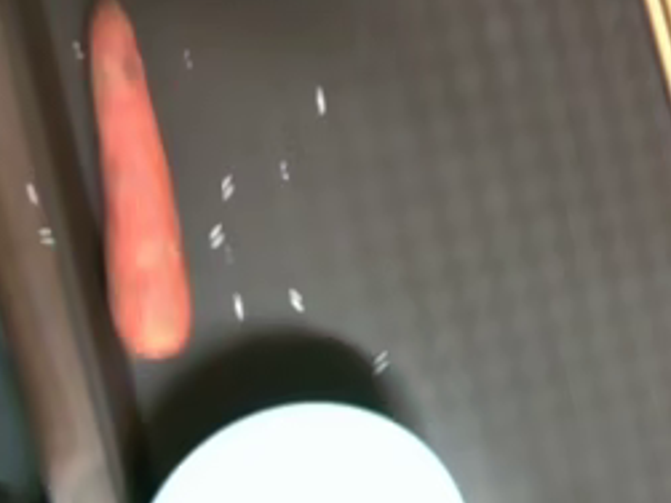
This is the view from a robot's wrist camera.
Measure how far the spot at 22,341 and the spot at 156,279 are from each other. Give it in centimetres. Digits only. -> 6.0
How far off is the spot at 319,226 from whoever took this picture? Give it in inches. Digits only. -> 14.0
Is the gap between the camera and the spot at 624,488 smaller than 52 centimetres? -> yes
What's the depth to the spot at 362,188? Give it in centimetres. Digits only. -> 35.8
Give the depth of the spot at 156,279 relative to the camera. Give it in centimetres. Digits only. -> 32.0
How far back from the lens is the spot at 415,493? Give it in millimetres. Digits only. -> 341
